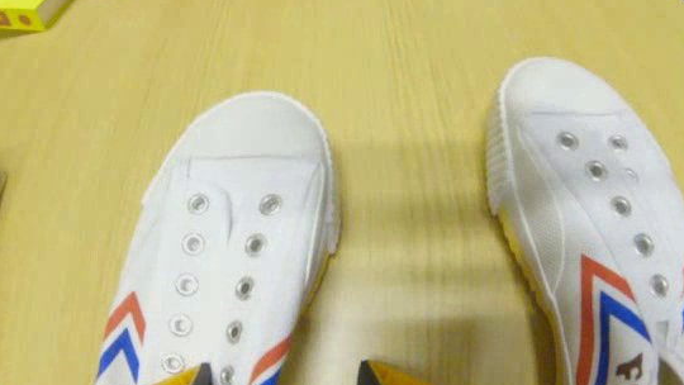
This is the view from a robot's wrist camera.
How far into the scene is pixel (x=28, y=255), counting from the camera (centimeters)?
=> About 19.5 centimeters.
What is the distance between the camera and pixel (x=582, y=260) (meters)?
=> About 0.132 meters.
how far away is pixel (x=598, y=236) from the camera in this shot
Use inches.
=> About 5.2 inches.
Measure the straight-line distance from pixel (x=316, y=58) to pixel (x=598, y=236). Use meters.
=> About 0.204 meters.
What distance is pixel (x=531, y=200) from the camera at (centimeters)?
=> About 15.7 centimeters.
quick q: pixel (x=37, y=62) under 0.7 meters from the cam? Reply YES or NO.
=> YES.
